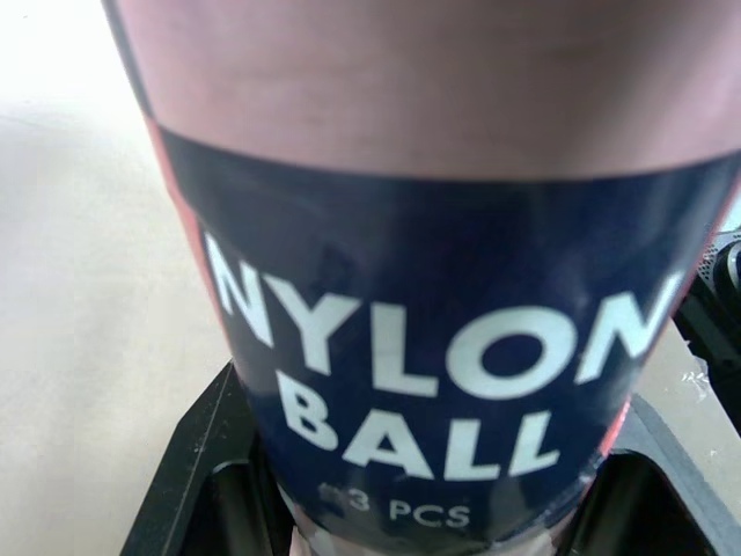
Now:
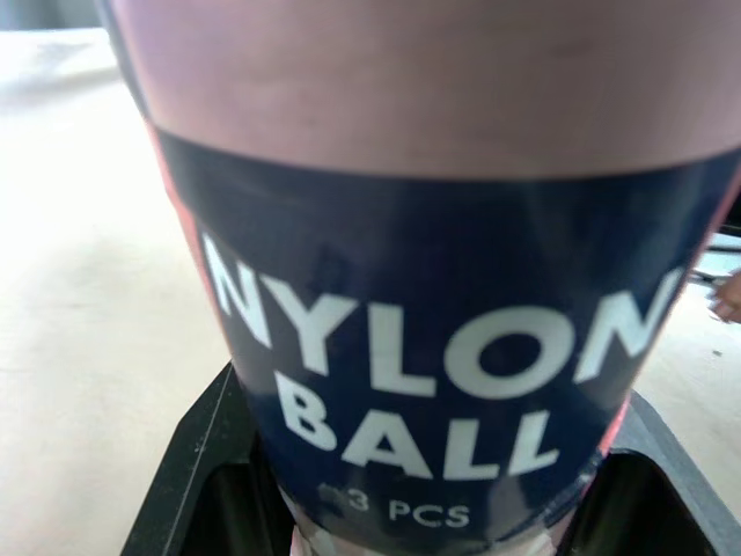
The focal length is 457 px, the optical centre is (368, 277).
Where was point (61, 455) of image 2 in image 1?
[146, 208]
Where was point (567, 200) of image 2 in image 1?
on the gripper
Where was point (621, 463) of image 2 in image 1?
on the gripper
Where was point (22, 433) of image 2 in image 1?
[110, 191]
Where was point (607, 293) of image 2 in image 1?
on the gripper
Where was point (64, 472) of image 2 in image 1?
[152, 217]
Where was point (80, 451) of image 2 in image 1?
[159, 206]
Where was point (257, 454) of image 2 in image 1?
on the gripper
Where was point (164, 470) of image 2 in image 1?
on the gripper
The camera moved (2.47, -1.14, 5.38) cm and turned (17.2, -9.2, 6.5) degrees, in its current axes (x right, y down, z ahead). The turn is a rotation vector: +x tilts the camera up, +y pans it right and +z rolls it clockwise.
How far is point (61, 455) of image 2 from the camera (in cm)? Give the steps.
In image 1: (146, 208)
Lens distortion: small
Without the rotation = (146, 208) rotated by (-17.2, 9.2, -6.5) degrees = (231, 367)
Disparity in x = 231 − 61 = 170 px
Pixels from centre = 231 − 368 = -137 px
Depth = (focal length × move right − pixels from centre × move ahead) / disparity = (457 × 2.47 − (-137) × 5.38) / 170 = (1128.79 − (-737.06)) / 170 = 1865.85 / 170 = 11.0 cm
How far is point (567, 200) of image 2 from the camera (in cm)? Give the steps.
In image 1: it moves with the camera, so can't triangulate
Estimated depth ≈ 4.1 cm
